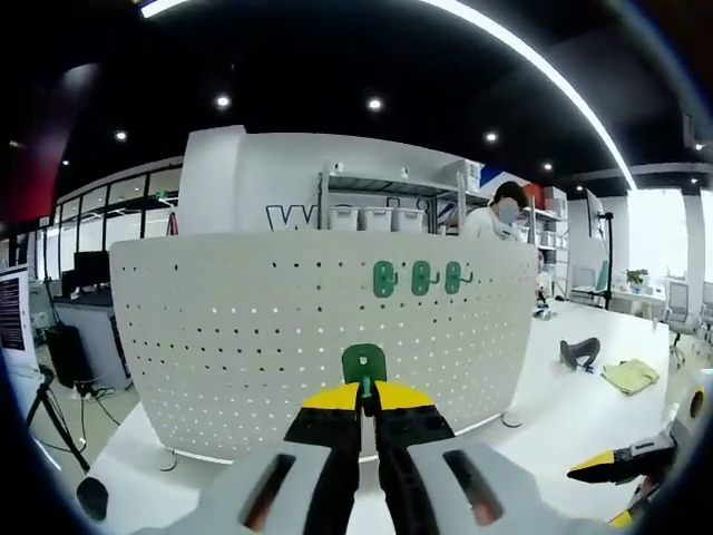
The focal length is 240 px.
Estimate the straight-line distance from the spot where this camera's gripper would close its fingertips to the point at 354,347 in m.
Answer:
0.010

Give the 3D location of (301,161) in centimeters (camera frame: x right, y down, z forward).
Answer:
(-72.8, -133.4, 252.3)

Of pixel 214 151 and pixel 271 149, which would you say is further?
pixel 271 149

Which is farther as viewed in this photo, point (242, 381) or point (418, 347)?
point (418, 347)

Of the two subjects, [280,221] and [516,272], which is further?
[280,221]

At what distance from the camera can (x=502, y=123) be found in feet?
7.497

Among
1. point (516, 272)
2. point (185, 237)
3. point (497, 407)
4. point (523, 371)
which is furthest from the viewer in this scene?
point (523, 371)

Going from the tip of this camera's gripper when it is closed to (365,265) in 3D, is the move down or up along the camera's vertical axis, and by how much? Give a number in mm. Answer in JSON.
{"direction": "up", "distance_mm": 59}

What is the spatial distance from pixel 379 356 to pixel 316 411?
54 millimetres

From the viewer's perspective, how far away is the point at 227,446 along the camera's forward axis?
0.251 metres

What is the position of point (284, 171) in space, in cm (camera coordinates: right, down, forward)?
(-91.2, -119.4, 247.8)

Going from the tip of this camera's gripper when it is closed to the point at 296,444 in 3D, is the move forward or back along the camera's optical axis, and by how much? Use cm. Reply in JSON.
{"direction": "back", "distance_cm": 6.7}

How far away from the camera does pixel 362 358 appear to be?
12.7 cm

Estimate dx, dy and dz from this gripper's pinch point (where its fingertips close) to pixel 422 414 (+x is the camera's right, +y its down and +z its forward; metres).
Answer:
(0.023, -0.002, -0.056)

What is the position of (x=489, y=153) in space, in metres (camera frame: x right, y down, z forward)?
(2.070, -1.944, 3.062)

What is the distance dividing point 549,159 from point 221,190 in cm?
501.7

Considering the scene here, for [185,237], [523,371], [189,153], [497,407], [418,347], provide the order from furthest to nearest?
[189,153]
[523,371]
[497,407]
[418,347]
[185,237]

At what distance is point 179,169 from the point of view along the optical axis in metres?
2.412

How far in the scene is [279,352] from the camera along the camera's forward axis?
262 millimetres

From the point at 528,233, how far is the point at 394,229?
7.436ft

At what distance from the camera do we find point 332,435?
2.54 inches

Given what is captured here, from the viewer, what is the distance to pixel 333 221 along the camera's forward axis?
2.157 meters

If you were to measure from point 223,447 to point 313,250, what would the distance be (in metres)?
0.350

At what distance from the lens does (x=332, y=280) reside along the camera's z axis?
269 millimetres

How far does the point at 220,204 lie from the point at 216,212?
0.291ft

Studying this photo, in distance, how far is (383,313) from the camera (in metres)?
0.289

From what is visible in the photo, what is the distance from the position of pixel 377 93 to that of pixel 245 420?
289.9 cm
